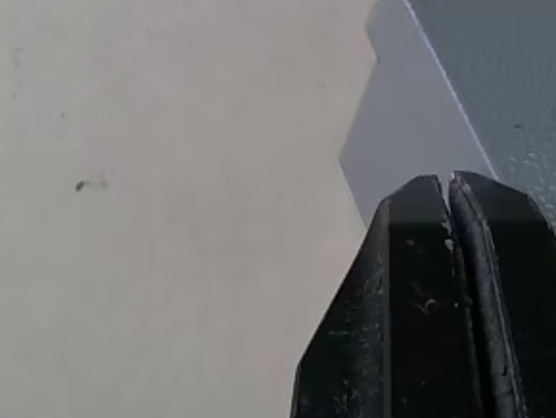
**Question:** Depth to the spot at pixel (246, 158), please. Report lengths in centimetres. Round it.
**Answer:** The camera is 16 centimetres from the spot at pixel (246, 158).

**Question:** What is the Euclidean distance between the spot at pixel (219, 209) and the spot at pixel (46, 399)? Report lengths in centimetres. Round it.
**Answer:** The distance is about 4 centimetres.

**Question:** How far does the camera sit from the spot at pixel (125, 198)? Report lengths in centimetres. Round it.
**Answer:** Approximately 15 centimetres.

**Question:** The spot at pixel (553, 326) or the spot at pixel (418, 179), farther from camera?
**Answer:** I'd go with the spot at pixel (418, 179).

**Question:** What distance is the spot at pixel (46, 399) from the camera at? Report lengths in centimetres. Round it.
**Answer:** Roughly 14 centimetres from the viewpoint.

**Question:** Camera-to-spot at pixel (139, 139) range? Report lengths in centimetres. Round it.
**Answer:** Approximately 15 centimetres.

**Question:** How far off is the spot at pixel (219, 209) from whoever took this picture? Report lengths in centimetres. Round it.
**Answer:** Roughly 15 centimetres.

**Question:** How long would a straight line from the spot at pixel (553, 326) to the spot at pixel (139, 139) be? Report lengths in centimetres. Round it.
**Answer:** Close to 11 centimetres.

